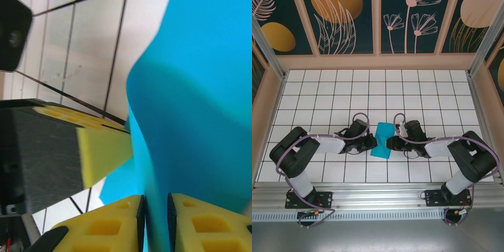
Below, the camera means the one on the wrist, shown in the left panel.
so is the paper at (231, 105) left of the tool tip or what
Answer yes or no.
no
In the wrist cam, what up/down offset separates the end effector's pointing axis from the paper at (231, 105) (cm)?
up 4.1 cm
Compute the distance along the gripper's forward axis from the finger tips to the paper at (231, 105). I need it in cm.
~1.9 cm
